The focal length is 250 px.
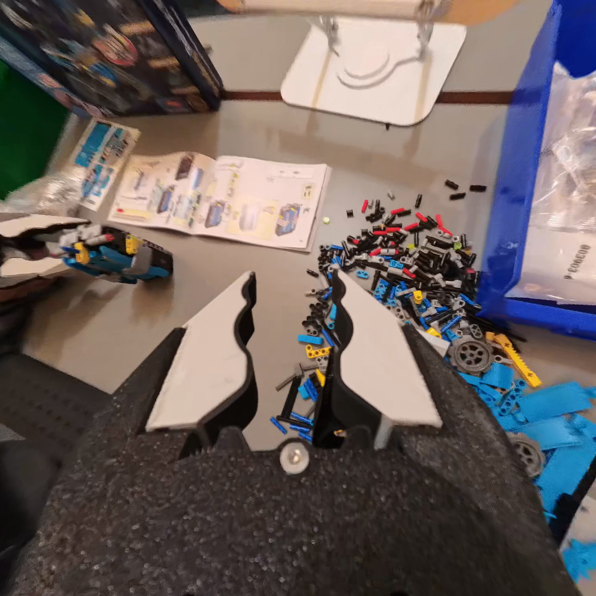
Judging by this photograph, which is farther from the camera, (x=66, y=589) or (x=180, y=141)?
(x=180, y=141)

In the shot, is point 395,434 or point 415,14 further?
point 415,14

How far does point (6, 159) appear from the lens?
0.44m

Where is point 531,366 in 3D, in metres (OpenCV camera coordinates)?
(0.233, 0.068, 0.250)

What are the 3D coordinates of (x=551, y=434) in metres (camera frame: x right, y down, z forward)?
(0.227, 0.122, 0.224)

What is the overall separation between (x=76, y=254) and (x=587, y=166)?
50.3 centimetres

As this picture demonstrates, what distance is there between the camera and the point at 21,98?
444mm

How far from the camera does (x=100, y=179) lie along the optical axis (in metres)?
0.46

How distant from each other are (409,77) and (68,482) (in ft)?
1.60

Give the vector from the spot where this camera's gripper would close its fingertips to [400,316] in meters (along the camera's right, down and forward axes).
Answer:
(0.118, 0.036, 0.132)

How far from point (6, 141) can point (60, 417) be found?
1.582 feet

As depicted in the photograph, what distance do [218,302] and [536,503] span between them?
0.11 m

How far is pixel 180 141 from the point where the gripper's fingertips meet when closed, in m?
0.42

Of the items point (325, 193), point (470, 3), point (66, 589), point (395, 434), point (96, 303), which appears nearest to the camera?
point (66, 589)

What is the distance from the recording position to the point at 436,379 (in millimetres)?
72

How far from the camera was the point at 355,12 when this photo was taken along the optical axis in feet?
0.74

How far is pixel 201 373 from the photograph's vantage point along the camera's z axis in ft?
0.24

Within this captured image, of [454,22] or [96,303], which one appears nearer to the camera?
[454,22]

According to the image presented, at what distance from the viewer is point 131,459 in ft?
0.18

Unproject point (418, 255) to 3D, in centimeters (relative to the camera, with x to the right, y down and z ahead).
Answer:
(14.0, -4.9, 29.1)

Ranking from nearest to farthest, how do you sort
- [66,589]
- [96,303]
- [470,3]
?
[66,589], [470,3], [96,303]

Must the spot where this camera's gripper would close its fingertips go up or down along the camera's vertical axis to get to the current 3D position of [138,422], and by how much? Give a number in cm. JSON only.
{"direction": "down", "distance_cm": 4.6}

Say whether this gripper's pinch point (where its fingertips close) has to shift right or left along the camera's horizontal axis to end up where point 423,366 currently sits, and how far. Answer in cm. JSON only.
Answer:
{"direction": "right", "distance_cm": 3.9}

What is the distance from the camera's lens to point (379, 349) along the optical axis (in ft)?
0.27

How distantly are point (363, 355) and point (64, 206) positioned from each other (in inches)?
22.30

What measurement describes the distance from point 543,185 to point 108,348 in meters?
0.56

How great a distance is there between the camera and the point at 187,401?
6.7cm
